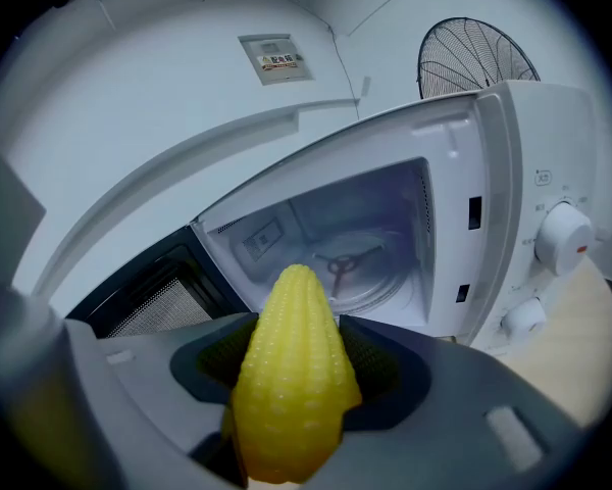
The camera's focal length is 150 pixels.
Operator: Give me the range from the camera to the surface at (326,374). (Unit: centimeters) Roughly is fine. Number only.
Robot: 6
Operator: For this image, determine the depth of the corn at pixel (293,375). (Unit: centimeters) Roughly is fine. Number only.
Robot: 6
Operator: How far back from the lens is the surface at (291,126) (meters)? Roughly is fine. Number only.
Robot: 0.98
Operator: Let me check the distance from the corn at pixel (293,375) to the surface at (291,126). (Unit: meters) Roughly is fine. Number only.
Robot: 1.33
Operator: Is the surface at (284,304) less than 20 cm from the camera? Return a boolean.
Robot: True
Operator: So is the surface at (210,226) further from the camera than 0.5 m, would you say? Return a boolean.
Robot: False
